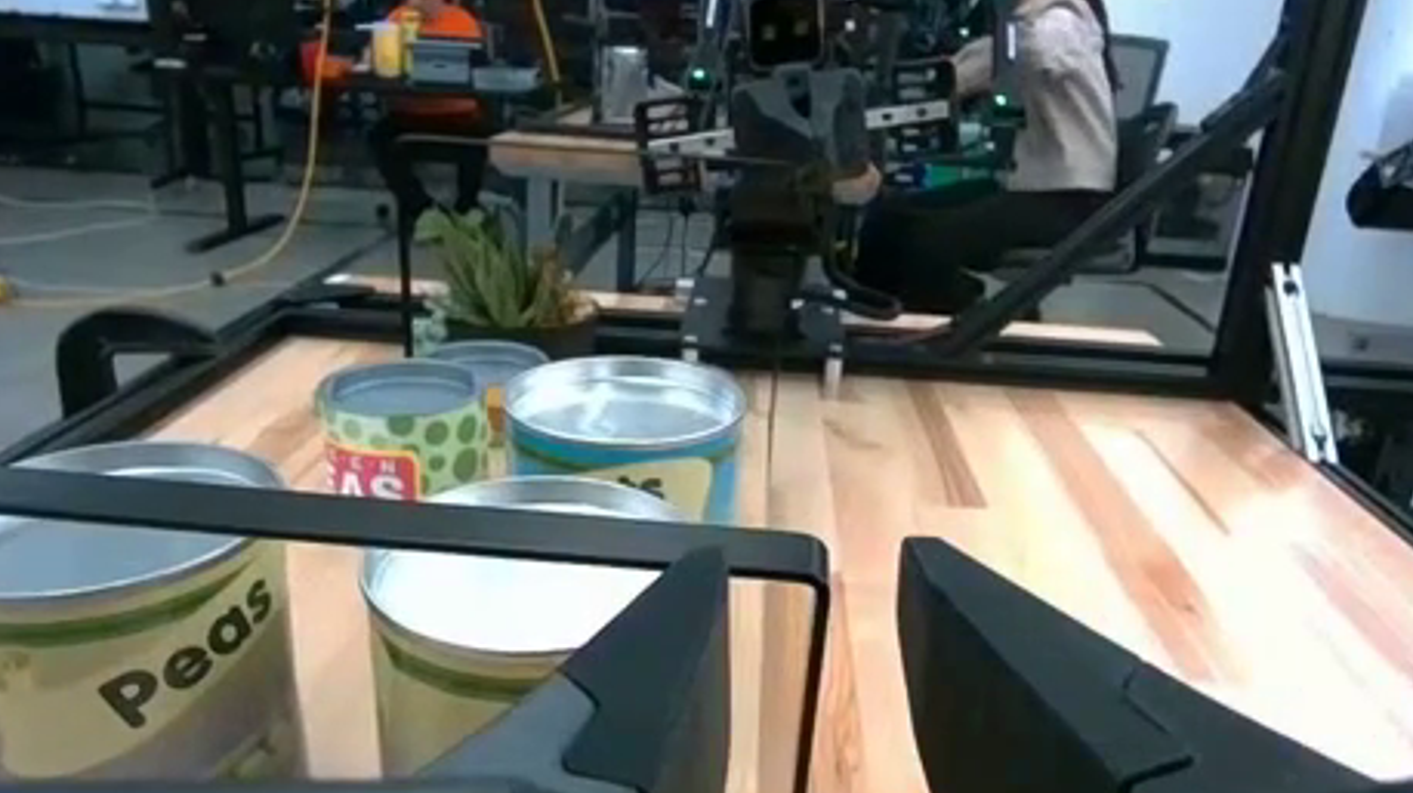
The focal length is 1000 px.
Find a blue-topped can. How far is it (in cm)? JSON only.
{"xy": [630, 421], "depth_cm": 27.2}
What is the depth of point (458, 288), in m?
0.624
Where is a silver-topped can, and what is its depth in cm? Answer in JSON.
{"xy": [103, 631], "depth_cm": 17.5}
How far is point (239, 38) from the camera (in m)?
3.819
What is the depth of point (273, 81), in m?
3.842
